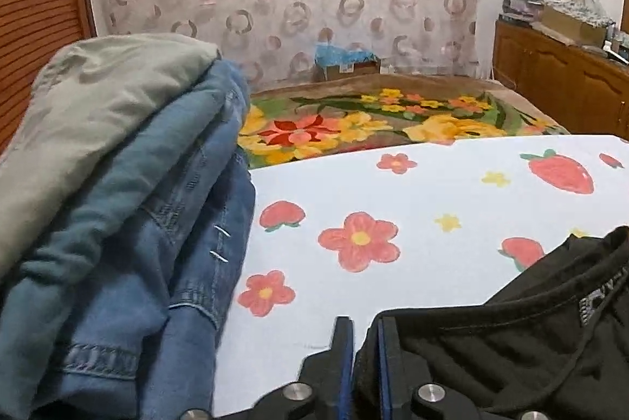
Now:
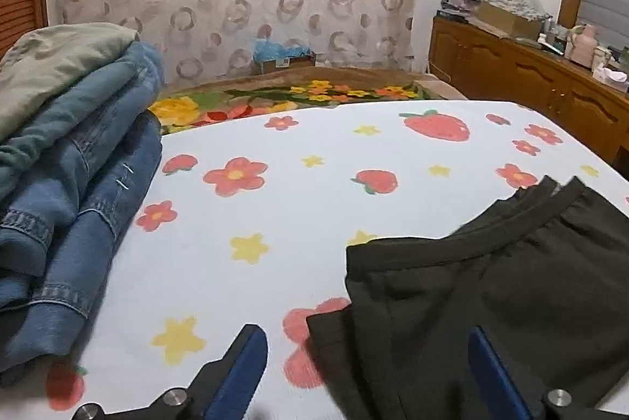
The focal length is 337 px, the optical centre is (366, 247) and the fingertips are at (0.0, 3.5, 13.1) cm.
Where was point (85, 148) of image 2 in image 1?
[169, 221]
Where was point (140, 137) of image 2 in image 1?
[228, 182]
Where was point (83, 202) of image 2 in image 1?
[173, 292]
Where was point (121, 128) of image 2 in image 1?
[210, 181]
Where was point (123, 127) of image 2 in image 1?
[212, 178]
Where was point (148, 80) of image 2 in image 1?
[236, 110]
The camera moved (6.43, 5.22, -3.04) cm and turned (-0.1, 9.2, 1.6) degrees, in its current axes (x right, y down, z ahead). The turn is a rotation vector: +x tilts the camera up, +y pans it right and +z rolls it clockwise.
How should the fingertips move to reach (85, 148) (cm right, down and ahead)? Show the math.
Same point in image 1: (169, 221)
Lens distortion: too large to triangulate
Estimated depth: about 14.6 cm
Right of the camera: about -17.3 cm
Down from the camera: about -6.1 cm
From the fingertips = (right, down, depth) - fingertips = (-17.3, -6.1, 14.6) - (0.0, 3.5, 13.1) = (-17.3, -9.6, 1.5) cm
Would closing now pinch that exact spot? no
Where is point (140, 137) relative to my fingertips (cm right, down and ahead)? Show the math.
Same point in image 1: (228, 182)
Lens distortion: too large to triangulate
Estimated depth: about 22.5 cm
Right of the camera: about -19.1 cm
Down from the camera: about -9.3 cm
From the fingertips = (right, down, depth) - fingertips = (-19.1, -9.3, 22.5) - (0.0, 3.5, 13.1) = (-19.1, -12.8, 9.4) cm
Would closing now pinch that exact spot? no
